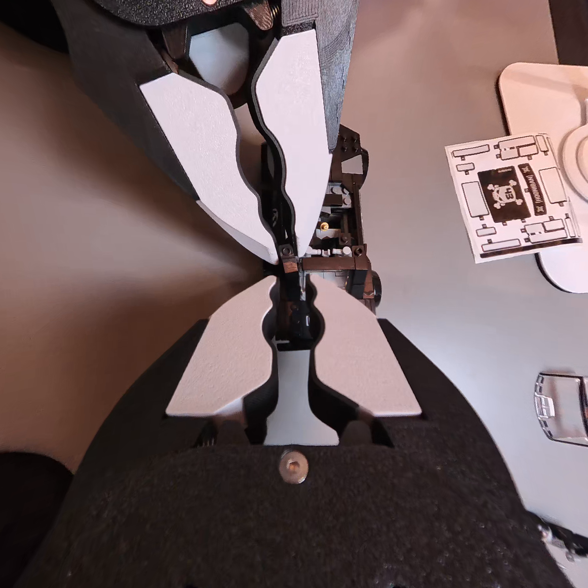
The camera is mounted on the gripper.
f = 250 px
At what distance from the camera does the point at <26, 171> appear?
17.4 cm

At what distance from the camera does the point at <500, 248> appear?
20.4 cm

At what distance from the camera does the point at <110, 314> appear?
16.5 cm

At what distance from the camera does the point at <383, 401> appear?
6.6 cm

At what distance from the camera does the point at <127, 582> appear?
3.7 cm

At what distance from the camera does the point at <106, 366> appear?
16.0 cm

